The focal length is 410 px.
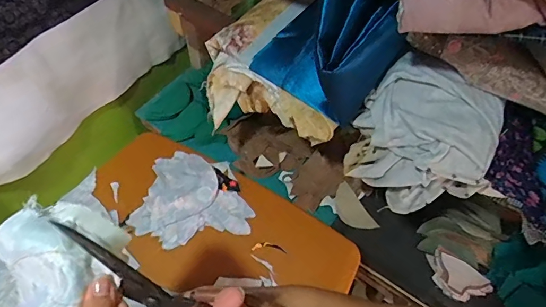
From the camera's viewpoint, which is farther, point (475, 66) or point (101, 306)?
point (475, 66)

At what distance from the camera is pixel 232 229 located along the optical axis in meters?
0.678

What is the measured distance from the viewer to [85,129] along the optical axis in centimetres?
97.9

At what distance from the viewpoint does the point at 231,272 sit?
0.637 meters

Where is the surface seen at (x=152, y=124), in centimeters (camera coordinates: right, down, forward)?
(-27.2, -6.6, 93.1)

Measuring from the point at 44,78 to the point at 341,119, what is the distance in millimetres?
560

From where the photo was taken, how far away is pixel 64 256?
28.1 cm

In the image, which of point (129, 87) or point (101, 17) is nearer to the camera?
point (101, 17)

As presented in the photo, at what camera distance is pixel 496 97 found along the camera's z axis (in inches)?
21.38

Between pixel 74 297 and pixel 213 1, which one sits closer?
pixel 74 297

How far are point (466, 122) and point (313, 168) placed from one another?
0.384 m

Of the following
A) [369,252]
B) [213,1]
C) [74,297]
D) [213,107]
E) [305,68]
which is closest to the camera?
[74,297]

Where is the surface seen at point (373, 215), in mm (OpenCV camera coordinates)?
(198, 122, 799)

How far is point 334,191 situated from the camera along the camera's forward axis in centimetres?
81.6

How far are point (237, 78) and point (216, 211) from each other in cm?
22.3

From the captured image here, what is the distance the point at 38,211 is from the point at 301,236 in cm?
49.4

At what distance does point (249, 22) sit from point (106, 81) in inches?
16.71

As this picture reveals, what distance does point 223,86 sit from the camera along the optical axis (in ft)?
2.242

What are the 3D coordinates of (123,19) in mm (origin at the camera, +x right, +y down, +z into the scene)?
(-316, -283, 868)

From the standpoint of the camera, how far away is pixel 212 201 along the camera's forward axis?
69.2cm

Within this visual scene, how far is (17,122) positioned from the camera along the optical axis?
2.472 feet

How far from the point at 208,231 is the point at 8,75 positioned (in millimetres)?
433

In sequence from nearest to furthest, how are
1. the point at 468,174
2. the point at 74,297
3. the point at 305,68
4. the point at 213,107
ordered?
the point at 74,297 < the point at 468,174 < the point at 305,68 < the point at 213,107
